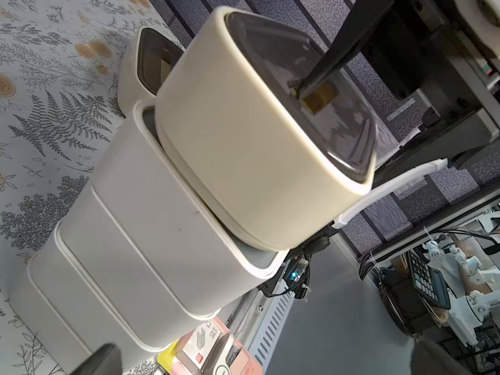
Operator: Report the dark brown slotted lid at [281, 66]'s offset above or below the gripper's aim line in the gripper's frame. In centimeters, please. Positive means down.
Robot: -7.1
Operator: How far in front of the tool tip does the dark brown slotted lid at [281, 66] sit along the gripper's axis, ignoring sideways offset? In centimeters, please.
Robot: 9.4
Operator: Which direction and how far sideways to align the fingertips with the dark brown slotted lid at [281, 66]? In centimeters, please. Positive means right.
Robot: 0.9
